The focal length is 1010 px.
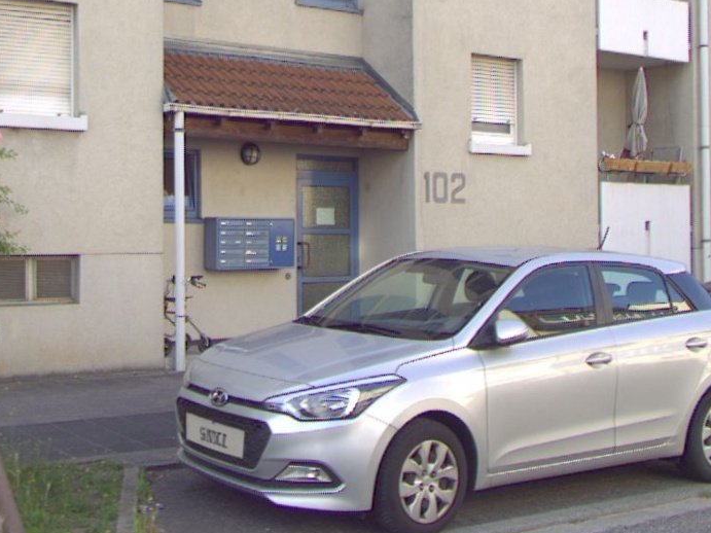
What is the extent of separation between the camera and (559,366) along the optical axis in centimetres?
611

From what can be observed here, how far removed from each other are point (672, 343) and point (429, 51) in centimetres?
727

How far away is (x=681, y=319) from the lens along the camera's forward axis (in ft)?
23.0

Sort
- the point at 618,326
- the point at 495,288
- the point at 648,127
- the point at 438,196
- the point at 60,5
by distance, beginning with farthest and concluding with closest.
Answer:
the point at 648,127, the point at 438,196, the point at 60,5, the point at 618,326, the point at 495,288

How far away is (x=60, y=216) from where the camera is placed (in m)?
10.0

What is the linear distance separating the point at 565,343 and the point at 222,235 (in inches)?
257

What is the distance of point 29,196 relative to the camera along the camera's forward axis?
979 centimetres

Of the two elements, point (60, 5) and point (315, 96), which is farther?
point (315, 96)

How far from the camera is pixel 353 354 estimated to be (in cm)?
557

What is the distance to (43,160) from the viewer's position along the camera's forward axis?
9.87 metres

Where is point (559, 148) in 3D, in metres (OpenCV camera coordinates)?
(2.79, -1.60, 14.92)

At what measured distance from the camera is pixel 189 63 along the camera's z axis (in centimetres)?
1165

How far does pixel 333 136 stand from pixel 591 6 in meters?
5.09

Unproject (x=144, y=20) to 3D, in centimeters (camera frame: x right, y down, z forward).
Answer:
(-225, -254, 1058)

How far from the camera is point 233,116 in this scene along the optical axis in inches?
473

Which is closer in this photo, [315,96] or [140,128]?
[140,128]

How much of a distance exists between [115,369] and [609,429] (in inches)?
221

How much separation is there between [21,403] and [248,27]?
20.1 ft

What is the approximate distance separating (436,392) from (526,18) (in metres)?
9.96

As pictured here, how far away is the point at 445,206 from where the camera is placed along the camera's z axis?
1351 cm

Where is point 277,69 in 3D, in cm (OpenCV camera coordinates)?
(-98, -234, 1247)

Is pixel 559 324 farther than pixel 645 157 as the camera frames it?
No

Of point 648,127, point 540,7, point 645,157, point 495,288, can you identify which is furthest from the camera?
point 648,127
